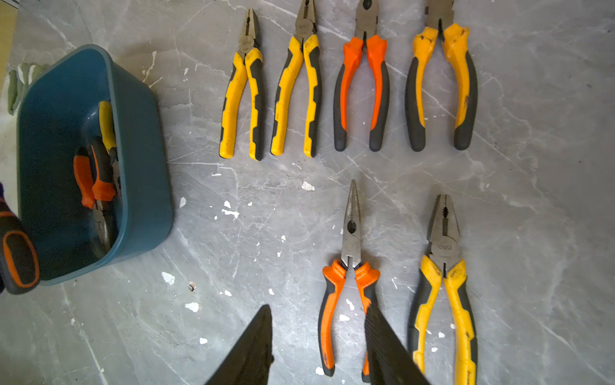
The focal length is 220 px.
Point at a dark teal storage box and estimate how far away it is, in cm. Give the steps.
Pixel: (142, 149)
Edge pixels: (71, 52), (105, 265)
Size in pixels = √((105 − 71)² + (265 − 52)²) = 216 px
Real size ≈ 24.9 cm
Distance from the camera = focal length × real size ÷ size in pixels = 220 × 24.9 ÷ 216 = 25.4 cm
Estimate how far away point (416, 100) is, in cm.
19.9
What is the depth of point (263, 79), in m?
0.264
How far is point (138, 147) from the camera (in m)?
0.243
